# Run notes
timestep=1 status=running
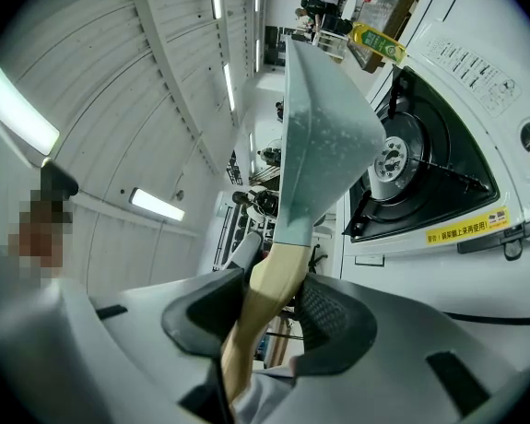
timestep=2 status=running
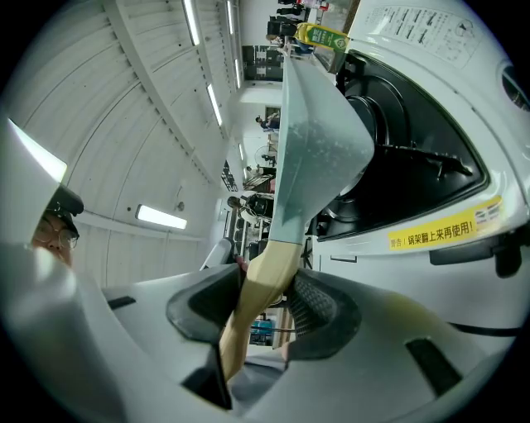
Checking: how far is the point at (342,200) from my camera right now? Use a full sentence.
The camera is separated from the point at (342,200) by 0.15 m.
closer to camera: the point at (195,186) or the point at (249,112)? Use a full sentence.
Between the point at (195,186) and the point at (249,112), the one more in the foreground is the point at (195,186).
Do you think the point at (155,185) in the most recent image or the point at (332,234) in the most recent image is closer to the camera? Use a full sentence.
Comparing how far the point at (155,185) in the most recent image and the point at (332,234) in the most recent image are from the camera, the nearer is the point at (332,234) in the most recent image.
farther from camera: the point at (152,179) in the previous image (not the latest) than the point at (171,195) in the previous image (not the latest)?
nope
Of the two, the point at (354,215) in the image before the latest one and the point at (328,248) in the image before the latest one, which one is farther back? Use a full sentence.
For the point at (354,215) in the image before the latest one versus the point at (328,248) in the image before the latest one, the deeper object is the point at (328,248) in the image before the latest one.
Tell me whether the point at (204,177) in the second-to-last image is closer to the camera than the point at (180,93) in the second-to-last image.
nope
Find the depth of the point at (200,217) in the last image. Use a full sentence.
The point at (200,217) in the last image has a depth from the camera of 3.75 m.
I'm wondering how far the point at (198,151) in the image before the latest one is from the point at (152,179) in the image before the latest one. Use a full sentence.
From the point at (152,179) in the image before the latest one to the point at (198,151) in the image before the latest one it is 1.50 m.
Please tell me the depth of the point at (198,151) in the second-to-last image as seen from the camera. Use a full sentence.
The picture puts the point at (198,151) in the second-to-last image at a depth of 3.04 m.
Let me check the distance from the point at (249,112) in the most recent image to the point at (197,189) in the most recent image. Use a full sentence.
In the real scene, the point at (249,112) in the most recent image and the point at (197,189) in the most recent image are separated by 3.86 m, point to point.
